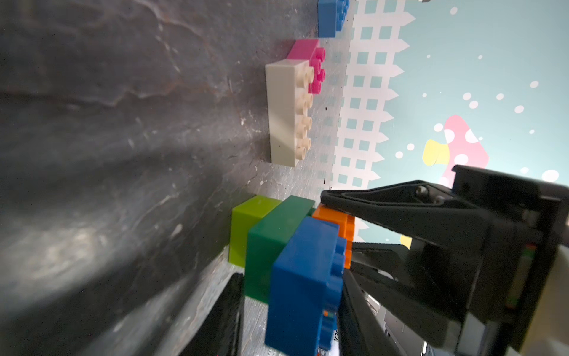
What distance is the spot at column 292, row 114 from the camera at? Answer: 13.1 cm
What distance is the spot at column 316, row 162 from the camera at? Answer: 35.1 cm
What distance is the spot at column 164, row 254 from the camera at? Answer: 7.1 cm
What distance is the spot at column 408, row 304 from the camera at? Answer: 11.8 cm
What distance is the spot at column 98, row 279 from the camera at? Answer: 5.2 cm
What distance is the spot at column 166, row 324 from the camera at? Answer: 7.8 cm
